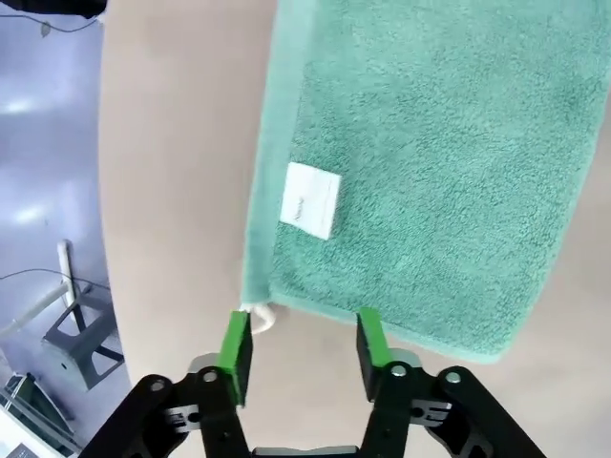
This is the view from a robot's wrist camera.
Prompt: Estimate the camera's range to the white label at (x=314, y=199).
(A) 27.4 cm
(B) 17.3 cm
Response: (B)

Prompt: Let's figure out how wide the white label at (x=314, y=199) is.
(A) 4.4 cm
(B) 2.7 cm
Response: (B)

